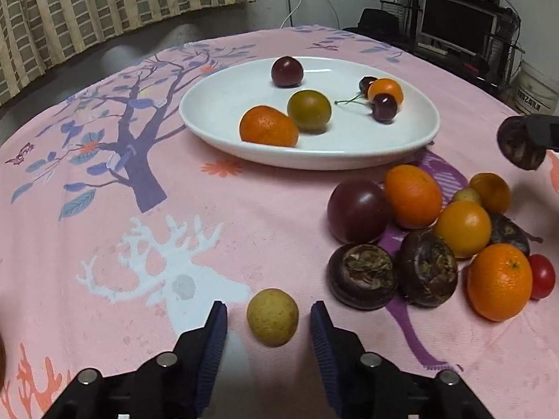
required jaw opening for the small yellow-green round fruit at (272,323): 2.6 cm
